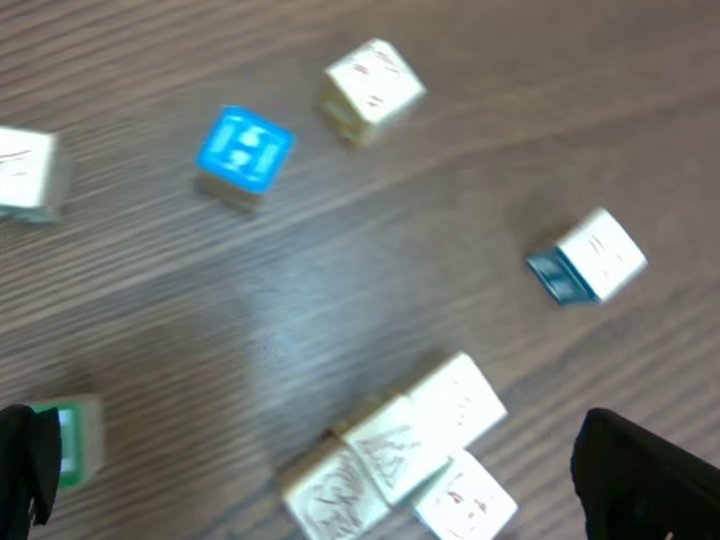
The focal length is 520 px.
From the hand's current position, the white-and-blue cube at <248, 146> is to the left.
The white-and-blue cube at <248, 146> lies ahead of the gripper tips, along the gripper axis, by 13.7 cm.
